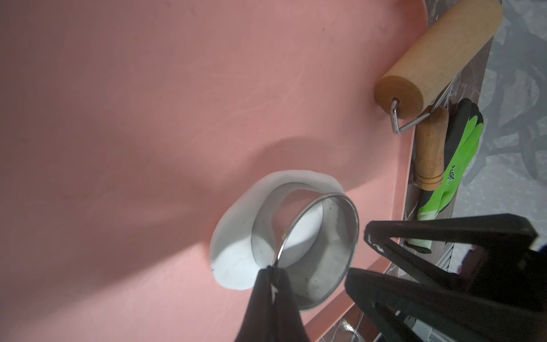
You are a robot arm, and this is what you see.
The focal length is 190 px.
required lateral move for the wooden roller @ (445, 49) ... right
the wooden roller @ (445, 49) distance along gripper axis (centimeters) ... 9.9
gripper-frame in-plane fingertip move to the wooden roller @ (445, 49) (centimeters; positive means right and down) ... [12.7, -9.9]
